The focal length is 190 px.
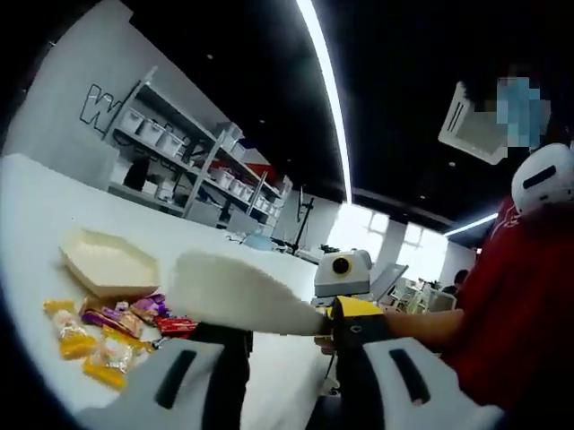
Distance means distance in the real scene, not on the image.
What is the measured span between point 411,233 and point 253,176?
4792 mm

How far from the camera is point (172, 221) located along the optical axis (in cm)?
95.5

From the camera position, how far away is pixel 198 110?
259.9 centimetres

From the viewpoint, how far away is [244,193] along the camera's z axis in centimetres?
354.7

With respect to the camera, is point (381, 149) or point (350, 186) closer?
point (381, 149)

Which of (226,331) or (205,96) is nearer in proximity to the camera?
(226,331)

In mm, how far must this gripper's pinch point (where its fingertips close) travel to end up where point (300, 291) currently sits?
605

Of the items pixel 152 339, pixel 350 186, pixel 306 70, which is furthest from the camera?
pixel 350 186

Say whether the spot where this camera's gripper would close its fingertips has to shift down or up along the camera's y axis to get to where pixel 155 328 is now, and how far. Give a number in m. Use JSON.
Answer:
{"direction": "down", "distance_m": 0.098}

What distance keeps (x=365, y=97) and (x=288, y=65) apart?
1051mm

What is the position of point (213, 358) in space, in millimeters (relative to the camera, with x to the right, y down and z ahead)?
(-29, 53, 51)

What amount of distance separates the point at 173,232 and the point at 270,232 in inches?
171.10

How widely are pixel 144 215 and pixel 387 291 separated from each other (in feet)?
4.191

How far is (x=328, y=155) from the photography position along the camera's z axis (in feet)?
12.407

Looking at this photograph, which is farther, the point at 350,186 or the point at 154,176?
the point at 350,186

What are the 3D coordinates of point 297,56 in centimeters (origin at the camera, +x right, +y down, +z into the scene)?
(8.2, -184.9, 162.3)

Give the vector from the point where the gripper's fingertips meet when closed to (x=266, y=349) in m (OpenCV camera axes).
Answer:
(-0.035, 0.164, 0.120)

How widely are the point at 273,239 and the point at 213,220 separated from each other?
4.191 feet

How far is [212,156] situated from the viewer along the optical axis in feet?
8.111

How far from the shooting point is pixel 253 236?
142.5 centimetres

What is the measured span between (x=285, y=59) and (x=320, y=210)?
4783 mm

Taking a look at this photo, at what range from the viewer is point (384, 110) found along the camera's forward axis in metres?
2.004

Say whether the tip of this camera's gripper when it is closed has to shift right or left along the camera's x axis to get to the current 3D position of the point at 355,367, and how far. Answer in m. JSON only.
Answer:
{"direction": "right", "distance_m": 0.026}

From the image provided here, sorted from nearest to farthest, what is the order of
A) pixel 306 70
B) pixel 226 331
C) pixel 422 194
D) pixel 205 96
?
pixel 226 331, pixel 306 70, pixel 205 96, pixel 422 194

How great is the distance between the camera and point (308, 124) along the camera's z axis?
2.962 m

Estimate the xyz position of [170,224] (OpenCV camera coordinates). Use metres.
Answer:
(-0.632, 0.047, 0.858)

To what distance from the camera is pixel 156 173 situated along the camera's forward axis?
7.461ft
